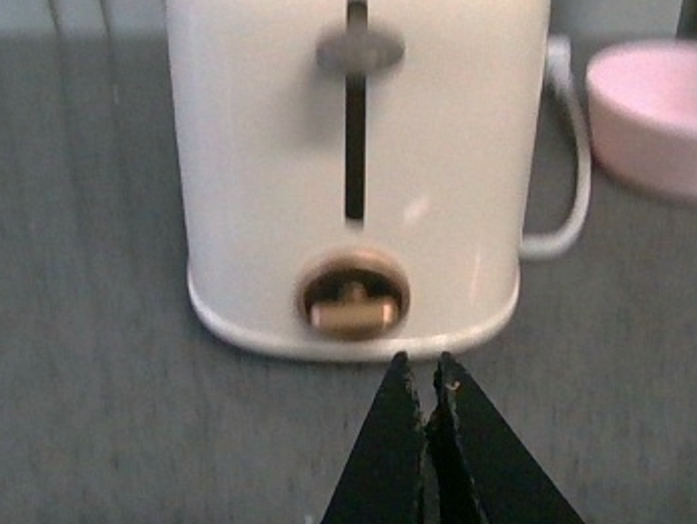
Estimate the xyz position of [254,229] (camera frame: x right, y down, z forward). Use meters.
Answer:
(-0.031, -0.011, 0.262)

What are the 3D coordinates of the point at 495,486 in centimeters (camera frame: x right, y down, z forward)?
(1.3, 2.0, 7.5)

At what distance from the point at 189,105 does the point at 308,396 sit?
11.3 centimetres

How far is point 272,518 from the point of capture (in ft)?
0.831

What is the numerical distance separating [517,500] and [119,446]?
22.5 centimetres

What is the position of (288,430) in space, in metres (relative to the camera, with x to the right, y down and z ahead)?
(-0.021, 0.058, 0.281)

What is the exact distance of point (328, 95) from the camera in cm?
23.0

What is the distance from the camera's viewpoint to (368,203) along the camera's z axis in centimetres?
25.3

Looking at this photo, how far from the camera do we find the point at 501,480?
0.249 ft

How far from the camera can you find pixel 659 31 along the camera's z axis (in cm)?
60.5

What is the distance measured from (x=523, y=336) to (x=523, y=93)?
112 mm

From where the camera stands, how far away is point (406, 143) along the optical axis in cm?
24.1

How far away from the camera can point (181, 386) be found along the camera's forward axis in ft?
0.980

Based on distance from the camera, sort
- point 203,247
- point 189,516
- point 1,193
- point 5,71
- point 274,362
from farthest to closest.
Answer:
point 5,71
point 1,193
point 274,362
point 203,247
point 189,516

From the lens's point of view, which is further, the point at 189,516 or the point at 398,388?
the point at 189,516

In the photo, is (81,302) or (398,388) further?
(81,302)

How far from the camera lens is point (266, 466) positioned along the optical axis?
0.269 metres

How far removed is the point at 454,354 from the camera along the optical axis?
1.027 feet

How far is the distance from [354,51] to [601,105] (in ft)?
0.808

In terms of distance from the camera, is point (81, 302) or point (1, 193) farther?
point (1, 193)

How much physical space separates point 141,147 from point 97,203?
0.202 feet

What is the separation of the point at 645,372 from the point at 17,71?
44.2cm

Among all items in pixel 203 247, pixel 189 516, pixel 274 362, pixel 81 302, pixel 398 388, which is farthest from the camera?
pixel 81 302
